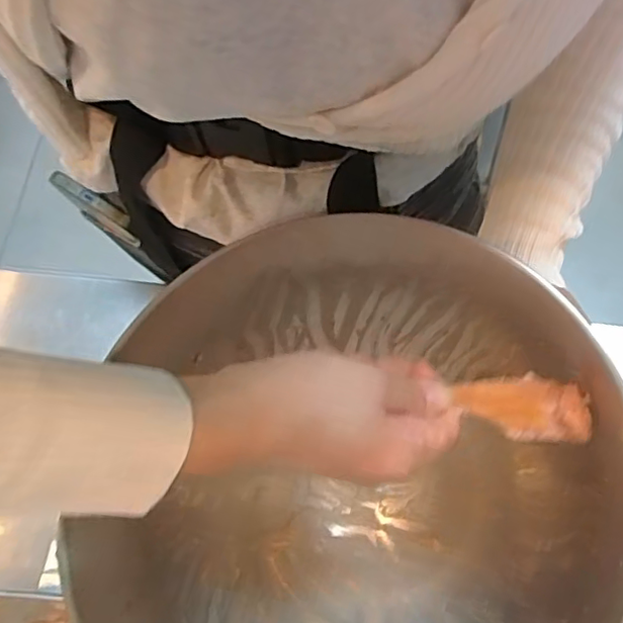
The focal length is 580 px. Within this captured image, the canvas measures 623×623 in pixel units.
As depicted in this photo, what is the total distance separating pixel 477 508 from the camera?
41.0 cm

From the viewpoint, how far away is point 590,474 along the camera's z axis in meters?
0.297

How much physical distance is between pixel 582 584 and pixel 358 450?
15.6 centimetres

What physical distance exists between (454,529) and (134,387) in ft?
0.998

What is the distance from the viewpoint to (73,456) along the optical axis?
185 millimetres

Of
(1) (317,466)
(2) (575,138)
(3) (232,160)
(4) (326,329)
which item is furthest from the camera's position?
(4) (326,329)

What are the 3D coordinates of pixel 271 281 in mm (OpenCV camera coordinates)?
(-21, -18, 373)

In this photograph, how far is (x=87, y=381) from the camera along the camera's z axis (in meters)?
0.196

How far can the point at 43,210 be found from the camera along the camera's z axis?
5.104 ft

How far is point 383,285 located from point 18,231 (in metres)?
1.378

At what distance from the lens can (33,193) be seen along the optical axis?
5.130 feet

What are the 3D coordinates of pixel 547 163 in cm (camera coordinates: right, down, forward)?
(14.0, -8.6, 32.0)

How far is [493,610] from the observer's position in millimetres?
359

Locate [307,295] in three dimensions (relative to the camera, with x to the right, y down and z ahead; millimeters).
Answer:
(2, -10, 392)

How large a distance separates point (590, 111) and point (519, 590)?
0.302 m

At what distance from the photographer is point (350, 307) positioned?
409 millimetres

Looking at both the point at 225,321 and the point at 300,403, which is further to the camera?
the point at 225,321

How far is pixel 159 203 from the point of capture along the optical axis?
37.5 centimetres

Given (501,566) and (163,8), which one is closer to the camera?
(163,8)

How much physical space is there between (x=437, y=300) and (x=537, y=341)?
0.086 m

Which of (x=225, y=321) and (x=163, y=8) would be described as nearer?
(x=163, y=8)

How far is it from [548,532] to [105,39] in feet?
1.138

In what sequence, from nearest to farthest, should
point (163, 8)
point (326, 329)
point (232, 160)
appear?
point (163, 8) < point (232, 160) < point (326, 329)
